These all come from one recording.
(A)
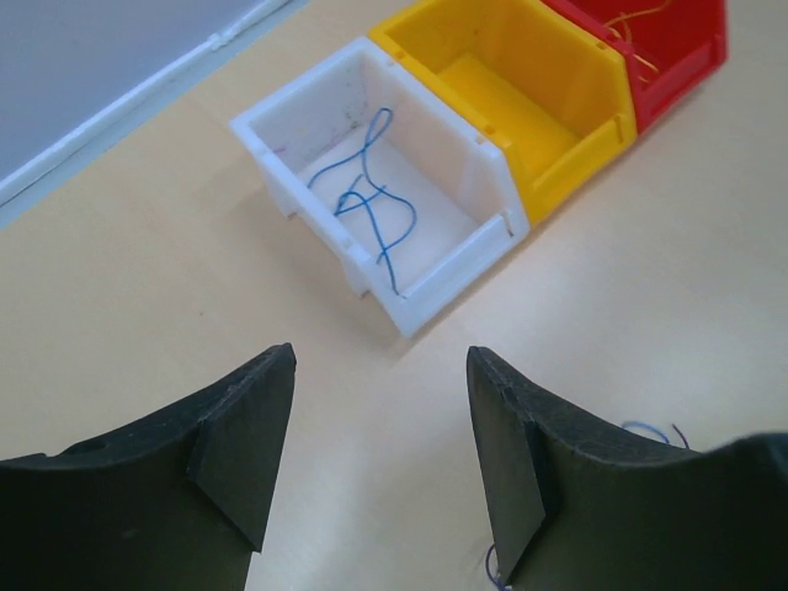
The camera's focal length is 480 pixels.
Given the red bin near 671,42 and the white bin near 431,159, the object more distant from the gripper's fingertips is the red bin.
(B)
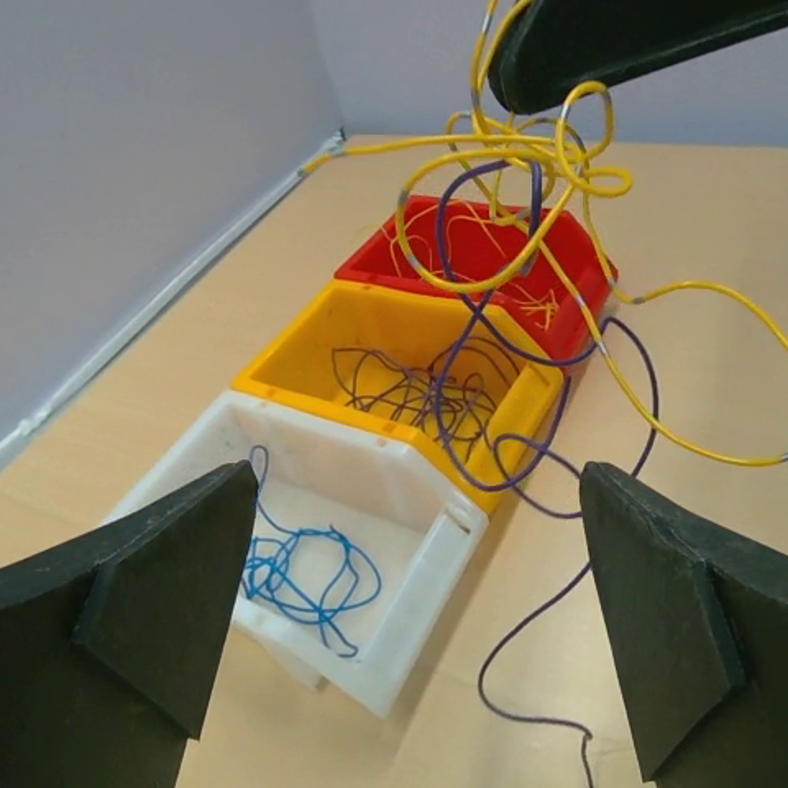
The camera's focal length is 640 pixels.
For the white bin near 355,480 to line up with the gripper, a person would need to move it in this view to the right.
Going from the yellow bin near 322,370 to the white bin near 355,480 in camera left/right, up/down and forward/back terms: 0.036 m right, 0.071 m down and 0.085 m back.
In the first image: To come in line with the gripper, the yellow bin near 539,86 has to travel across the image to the left.
